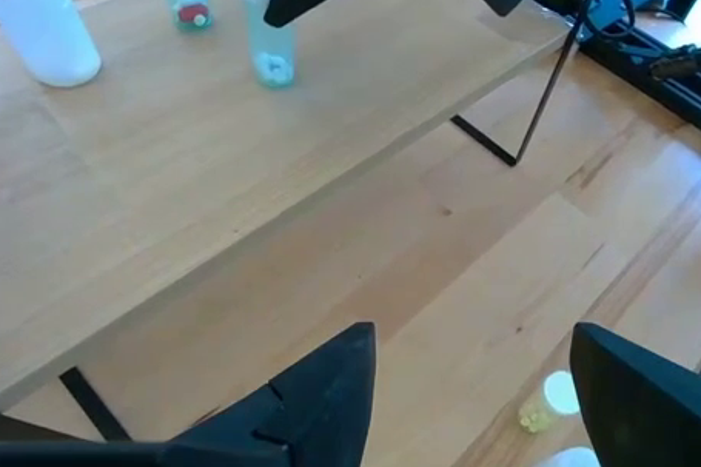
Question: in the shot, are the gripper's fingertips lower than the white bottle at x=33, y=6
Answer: yes

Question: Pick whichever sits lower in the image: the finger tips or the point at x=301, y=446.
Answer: the point at x=301, y=446

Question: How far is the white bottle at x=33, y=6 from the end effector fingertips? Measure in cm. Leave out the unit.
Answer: 26.2

